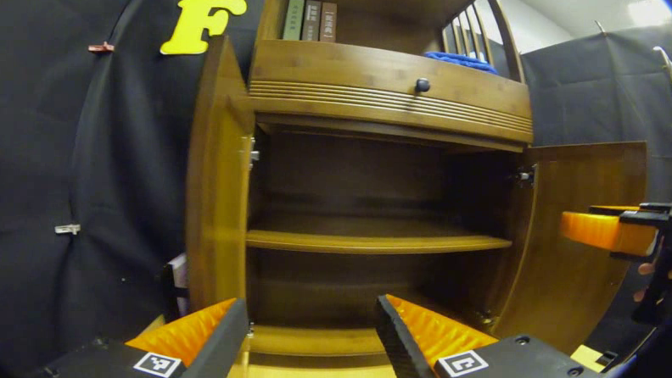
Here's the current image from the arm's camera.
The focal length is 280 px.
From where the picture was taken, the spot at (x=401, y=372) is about 0.09 m away.
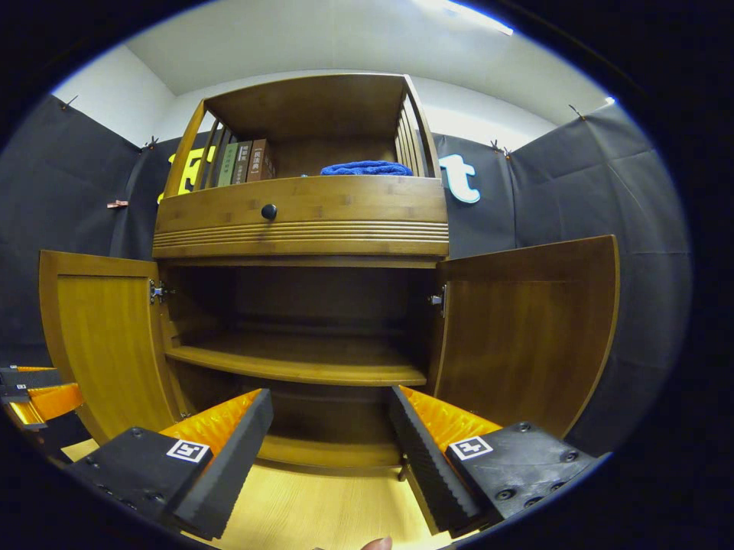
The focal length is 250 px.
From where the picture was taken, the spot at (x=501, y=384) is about 0.21 m away.
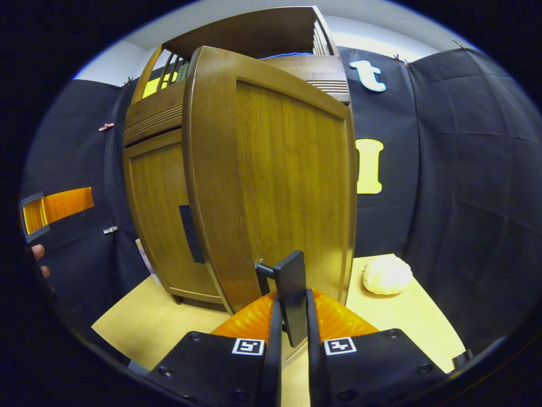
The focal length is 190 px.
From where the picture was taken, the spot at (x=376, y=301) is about 0.45 m away.
